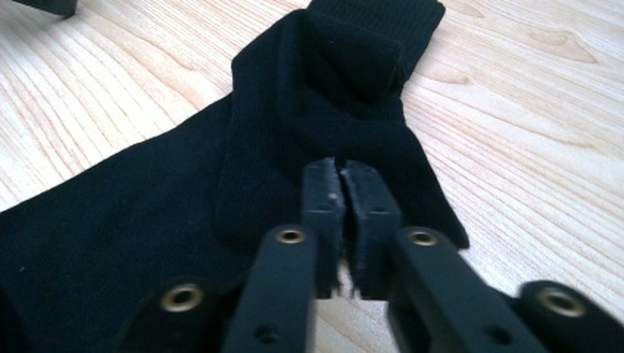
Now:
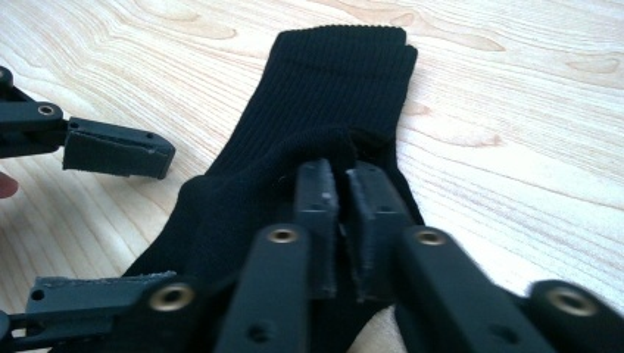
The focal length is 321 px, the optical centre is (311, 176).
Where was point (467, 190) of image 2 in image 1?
[437, 111]
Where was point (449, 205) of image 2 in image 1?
[422, 119]
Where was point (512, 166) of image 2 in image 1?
[474, 99]
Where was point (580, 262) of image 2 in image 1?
[510, 165]
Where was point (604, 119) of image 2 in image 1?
[547, 76]
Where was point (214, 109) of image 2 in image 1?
[234, 27]
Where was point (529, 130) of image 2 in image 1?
[491, 76]
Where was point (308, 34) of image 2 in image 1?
out of view
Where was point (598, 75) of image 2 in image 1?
[549, 46]
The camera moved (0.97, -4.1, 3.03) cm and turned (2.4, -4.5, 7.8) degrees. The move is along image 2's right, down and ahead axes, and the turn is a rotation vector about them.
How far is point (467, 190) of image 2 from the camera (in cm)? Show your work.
Same point in image 1: (437, 111)
Lens distortion: small
With the camera's turn undone = (437, 111) rotated by (-2.4, 4.5, -7.8) degrees = (456, 104)
Shift in y = 104 - 190 = -86 px
Pixels from centre = 104 - 176 = -72 px
Depth = (focal length * move down - pixels from centre * move ahead) / shift = (321 * (-4.1) - (-72) * 3.03) / (-86) = (-1316.1 - (-218.16)) / (-86) = -1097.94 / (-86) = 12.8 cm
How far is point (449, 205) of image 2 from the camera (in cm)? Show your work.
Same point in image 1: (422, 119)
Lens distortion: small
With the camera's turn undone = (422, 119) rotated by (-2.4, 4.5, -7.8) degrees = (442, 115)
Shift in y = 115 - 205 = -90 px
Pixels from centre = 115 - 176 = -61 px
Depth = (focal length * move down - pixels from centre * move ahead) / shift = (321 * (-4.1) - (-61) * 3.03) / (-90) = (-1316.1 - (-184.83)) / (-90) = -1131.27 / (-90) = 12.6 cm
